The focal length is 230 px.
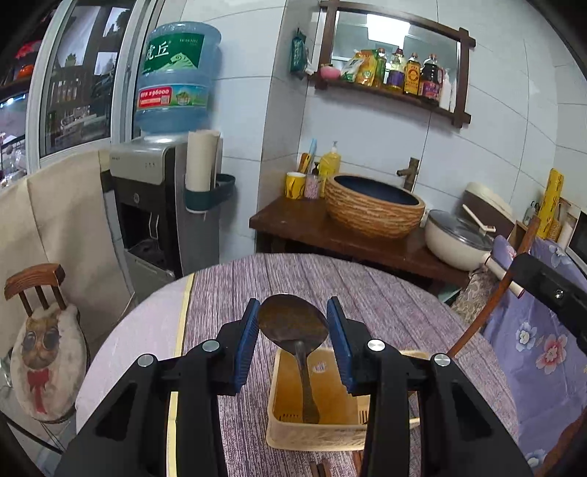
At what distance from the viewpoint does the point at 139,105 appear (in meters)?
0.462

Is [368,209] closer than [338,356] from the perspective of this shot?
No

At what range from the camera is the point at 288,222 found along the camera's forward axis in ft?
2.436

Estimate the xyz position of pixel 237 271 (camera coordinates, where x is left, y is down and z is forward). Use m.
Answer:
(0.123, 0.055, 0.478)

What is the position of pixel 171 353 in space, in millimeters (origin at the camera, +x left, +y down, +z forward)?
(187, 163, 279)

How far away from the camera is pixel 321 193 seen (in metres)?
0.971

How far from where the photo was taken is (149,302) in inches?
13.72

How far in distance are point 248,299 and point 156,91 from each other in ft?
2.043

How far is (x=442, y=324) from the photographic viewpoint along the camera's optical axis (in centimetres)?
40.3

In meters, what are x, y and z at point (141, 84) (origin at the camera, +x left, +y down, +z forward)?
(0.462, -0.491, 0.425)

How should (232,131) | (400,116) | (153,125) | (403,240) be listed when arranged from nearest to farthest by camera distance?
(153,125) → (232,131) → (403,240) → (400,116)

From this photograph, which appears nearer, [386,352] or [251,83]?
[386,352]

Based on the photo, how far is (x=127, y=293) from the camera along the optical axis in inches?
31.44

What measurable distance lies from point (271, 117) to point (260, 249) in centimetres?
49.2

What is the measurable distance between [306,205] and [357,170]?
1.043 ft

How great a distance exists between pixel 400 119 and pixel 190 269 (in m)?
1.081

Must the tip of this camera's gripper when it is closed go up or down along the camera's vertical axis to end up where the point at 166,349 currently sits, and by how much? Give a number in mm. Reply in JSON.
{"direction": "down", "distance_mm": 125}

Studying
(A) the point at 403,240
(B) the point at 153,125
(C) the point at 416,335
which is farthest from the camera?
(A) the point at 403,240

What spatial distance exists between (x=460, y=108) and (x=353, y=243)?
823 mm

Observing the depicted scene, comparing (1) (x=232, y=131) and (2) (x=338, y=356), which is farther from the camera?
(1) (x=232, y=131)

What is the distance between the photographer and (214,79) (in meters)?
0.600

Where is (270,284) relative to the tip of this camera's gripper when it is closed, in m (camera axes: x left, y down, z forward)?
(0.048, 0.045, 0.329)

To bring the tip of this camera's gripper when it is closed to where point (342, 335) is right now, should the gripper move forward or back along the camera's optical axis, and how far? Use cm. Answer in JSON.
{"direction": "back", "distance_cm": 4.4}

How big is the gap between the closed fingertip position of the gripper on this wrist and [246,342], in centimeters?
4.8

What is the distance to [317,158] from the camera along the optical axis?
1.012 metres

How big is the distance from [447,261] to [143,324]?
82.7 cm

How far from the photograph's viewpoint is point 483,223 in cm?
65.5
